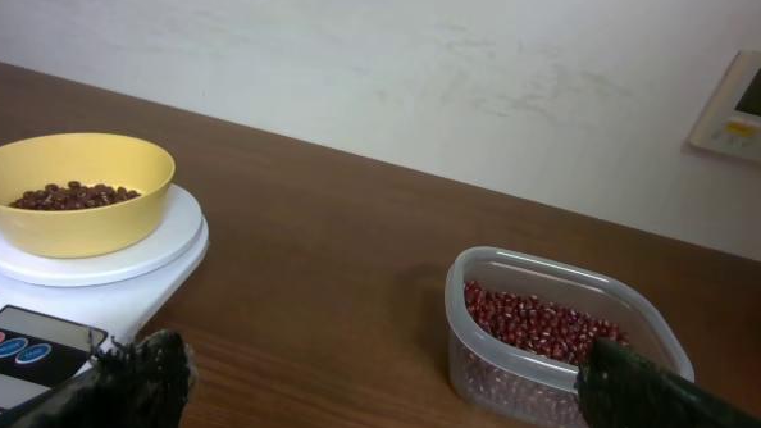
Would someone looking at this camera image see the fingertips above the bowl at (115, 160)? No.
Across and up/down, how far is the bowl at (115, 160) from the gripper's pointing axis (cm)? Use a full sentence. In the tool frame, pointing the fingers straight at the bowl at (115, 160) calls for a shift of 23.0 centimeters to the left and 4.0 centimeters down.
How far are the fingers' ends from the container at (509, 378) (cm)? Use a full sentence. The Euclidean distance from the gripper fingertips to the container at (509, 378) is 19.7 centimeters.
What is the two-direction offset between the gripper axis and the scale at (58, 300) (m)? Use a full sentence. The alignment correction needed for the scale at (58, 300) in gripper coordinates is 0.215 meters to the left and 0.096 meters down.
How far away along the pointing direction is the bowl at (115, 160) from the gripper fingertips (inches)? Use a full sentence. Along the tool axis, the bowl at (115, 160) sits beyond the tool tip by 10.0 inches.
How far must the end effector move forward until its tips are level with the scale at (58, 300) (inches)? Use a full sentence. The fingertips would draw level with the scale at (58, 300) after a forward move of 5.6 inches.
